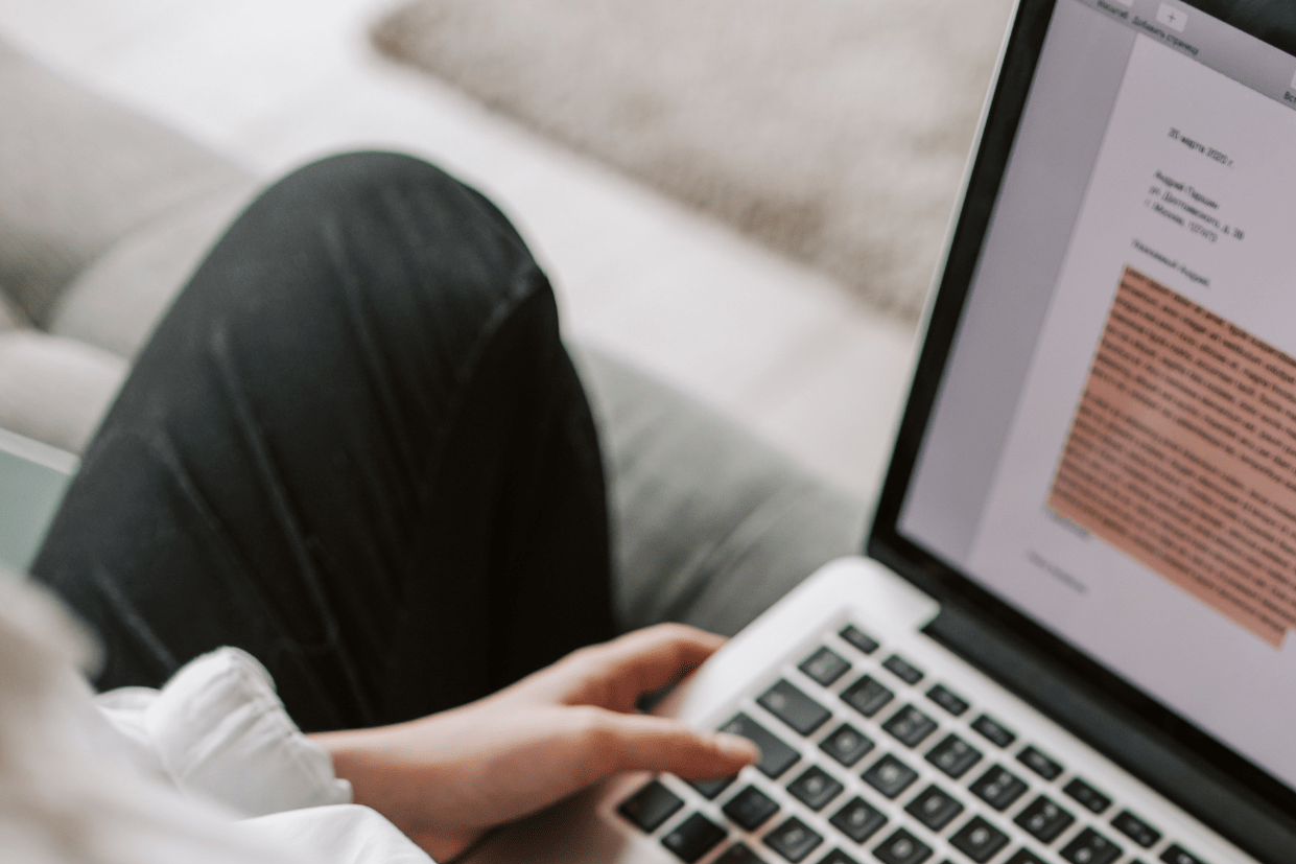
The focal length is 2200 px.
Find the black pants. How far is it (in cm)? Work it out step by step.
Location: (346, 461)
Endpoints: (157, 683), (503, 218)
Span in the image = sqrt((503 - 157)^2 + (683 - 218)^2) = 580 px
Physical span: about 20.9 cm
Depth = focal length * physical span / span in the image = 2200 * 20.9 / 580 = 79.3 cm
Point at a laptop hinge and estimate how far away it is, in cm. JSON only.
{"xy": [1241, 820], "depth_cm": 70.9}
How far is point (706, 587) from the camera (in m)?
0.88
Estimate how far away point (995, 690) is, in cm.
74.0
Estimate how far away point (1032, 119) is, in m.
0.67
